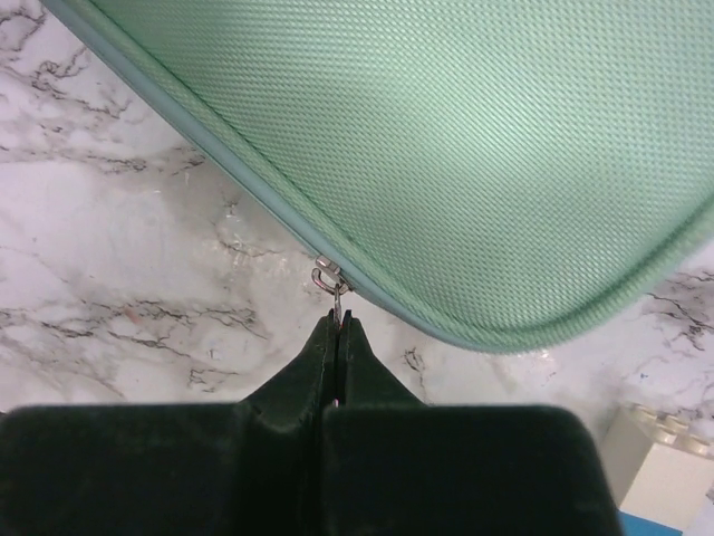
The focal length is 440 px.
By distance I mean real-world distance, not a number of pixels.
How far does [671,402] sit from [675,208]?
0.456 ft

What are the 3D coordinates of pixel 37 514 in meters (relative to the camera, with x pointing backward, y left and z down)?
(-0.030, 0.022, 0.017)

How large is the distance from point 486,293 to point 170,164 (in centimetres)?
17.0

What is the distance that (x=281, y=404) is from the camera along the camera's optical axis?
0.08m

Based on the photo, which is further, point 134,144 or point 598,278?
point 134,144

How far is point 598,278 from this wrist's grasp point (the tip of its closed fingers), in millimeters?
83

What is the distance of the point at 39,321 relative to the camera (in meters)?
0.25

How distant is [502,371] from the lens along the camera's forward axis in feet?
0.74

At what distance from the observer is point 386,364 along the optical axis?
231mm

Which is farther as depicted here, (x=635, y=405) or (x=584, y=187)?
(x=635, y=405)

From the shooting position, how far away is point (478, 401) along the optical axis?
0.23 meters

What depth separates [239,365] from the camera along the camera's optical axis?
24.0cm

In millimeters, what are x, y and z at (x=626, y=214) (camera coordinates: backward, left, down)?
(-131, -80, -17)

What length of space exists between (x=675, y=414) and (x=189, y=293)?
26.1cm

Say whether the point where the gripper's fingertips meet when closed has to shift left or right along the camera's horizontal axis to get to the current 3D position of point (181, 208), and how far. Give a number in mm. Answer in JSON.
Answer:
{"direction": "left", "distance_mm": 85}

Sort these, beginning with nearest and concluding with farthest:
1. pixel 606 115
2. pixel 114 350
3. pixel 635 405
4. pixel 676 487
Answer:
pixel 606 115 → pixel 676 487 → pixel 635 405 → pixel 114 350

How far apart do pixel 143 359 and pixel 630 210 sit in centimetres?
24.3

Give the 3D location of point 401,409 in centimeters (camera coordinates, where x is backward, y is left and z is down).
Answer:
(-3.4, -0.3, 1.1)

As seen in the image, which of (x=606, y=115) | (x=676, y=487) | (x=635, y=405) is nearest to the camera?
(x=606, y=115)

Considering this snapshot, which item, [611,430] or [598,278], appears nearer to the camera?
[598,278]

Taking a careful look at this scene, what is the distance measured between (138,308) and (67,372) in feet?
0.21

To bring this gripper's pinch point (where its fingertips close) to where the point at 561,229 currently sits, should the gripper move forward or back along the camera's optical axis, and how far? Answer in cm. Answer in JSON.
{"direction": "back", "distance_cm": 1.9}

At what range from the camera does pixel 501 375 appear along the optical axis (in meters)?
0.23

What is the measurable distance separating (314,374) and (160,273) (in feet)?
0.55

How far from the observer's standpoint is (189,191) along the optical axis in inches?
8.70

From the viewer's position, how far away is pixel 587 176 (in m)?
0.13

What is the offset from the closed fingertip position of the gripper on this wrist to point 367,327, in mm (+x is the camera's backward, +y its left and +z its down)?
(-78, -10, 10)
